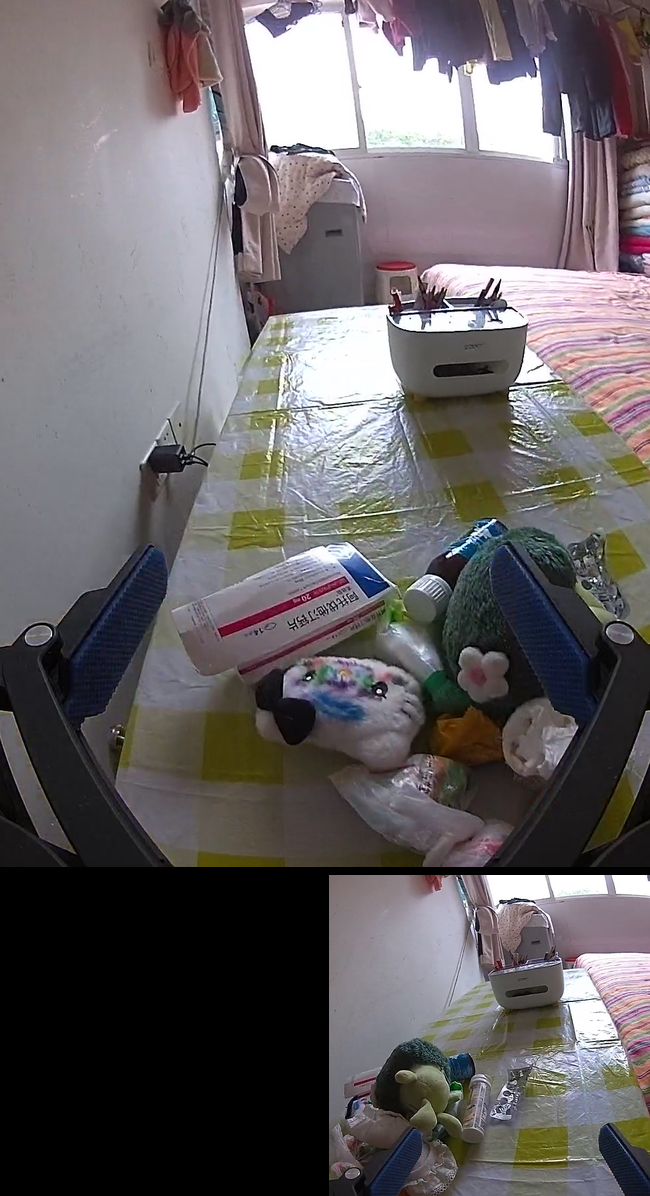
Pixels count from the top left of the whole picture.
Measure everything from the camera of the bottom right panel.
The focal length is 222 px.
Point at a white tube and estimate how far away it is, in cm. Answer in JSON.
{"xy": [477, 1107], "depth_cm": 26.8}
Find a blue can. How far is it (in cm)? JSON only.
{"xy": [461, 1066], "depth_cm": 35.2}
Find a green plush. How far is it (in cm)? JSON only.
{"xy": [419, 1088], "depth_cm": 22.0}
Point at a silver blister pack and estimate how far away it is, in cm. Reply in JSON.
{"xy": [511, 1095], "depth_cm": 30.8}
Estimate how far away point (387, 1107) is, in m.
0.224
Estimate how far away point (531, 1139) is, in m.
0.242
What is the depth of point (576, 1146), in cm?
21.7
